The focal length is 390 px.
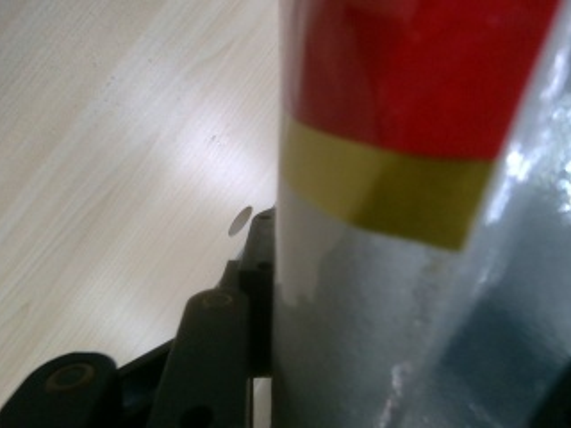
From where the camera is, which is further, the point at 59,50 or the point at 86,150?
the point at 86,150

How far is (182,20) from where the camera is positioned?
231 mm

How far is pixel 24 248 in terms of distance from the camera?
0.788 ft

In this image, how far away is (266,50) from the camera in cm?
32.6

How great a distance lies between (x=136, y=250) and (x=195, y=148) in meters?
0.109

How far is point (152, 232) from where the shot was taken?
35.8 cm

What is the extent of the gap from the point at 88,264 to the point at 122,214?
48 millimetres

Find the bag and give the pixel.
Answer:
[416,179]

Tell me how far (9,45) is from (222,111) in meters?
0.177

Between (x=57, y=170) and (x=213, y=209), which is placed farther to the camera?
(x=213, y=209)

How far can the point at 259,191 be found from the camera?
20.86 inches

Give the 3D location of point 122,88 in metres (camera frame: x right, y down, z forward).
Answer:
(-0.094, -0.072, 0.225)

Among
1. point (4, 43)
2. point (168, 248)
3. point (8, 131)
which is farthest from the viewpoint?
point (168, 248)

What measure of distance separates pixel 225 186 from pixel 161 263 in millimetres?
106

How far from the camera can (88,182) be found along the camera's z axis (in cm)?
25.0

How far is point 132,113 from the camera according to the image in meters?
0.244

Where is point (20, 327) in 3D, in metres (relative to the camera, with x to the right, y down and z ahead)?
(-0.193, 0.082, 0.285)

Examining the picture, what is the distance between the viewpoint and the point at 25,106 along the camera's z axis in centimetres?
18.5
